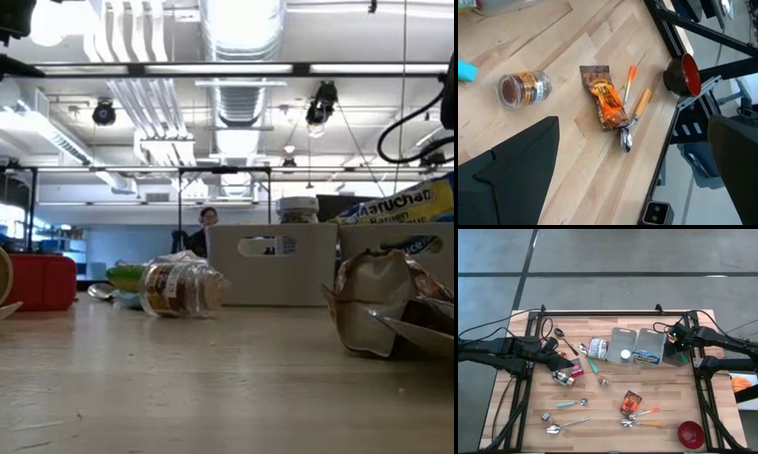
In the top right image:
Question: How far forward along the tool axis does the small jar seen at (x=523, y=88) sit relative to the gripper's fingertips in centimeters?
Answer: 18.6

Question: Horizontally speaking, is the small jar seen at (x=523, y=88) right of the tool tip? Yes or no?
Answer: No.

